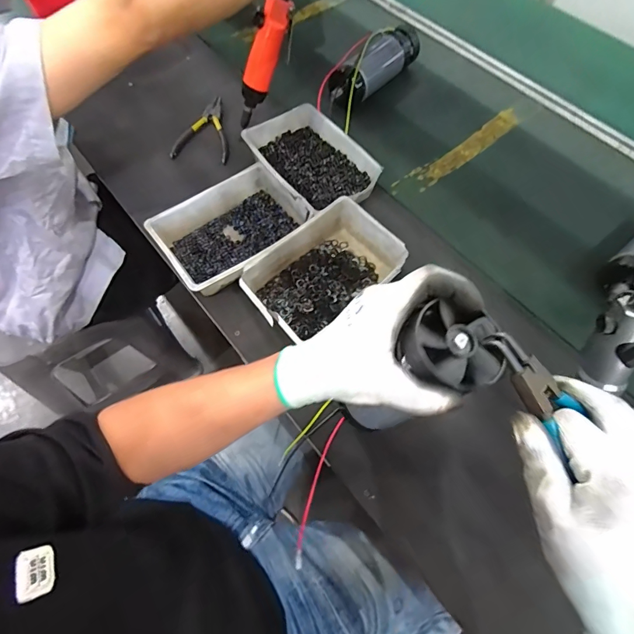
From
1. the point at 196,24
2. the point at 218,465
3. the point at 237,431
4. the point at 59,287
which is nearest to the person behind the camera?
the point at 237,431

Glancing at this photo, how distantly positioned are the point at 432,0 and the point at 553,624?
4.593ft

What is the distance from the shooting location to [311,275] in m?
0.561

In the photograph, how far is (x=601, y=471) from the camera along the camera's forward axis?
0.214 metres

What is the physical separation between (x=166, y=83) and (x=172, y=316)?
0.809 meters

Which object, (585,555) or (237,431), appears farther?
(237,431)

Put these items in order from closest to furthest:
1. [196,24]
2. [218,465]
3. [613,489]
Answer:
[613,489] < [196,24] < [218,465]

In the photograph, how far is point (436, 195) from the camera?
668 millimetres

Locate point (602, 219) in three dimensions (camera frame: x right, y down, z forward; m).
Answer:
(0.464, -0.158, 0.634)

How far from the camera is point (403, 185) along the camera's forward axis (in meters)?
0.667

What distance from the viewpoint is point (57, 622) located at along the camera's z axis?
0.757 ft

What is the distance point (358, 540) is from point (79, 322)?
0.644 meters

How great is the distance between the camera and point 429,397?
0.270 m

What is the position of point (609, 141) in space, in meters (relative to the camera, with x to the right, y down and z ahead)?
(0.554, -0.332, 0.738)

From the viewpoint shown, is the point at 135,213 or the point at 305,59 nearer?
the point at 135,213

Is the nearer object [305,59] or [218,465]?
[218,465]

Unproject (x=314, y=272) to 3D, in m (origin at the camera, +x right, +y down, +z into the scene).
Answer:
(-0.003, -0.063, 0.562)

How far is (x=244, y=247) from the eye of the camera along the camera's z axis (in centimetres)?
59.1

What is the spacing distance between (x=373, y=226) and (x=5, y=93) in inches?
17.22

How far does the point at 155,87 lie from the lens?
30.82 inches

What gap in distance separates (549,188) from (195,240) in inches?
22.95

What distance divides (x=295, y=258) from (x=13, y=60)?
1.200 feet

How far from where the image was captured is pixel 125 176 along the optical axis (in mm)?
661
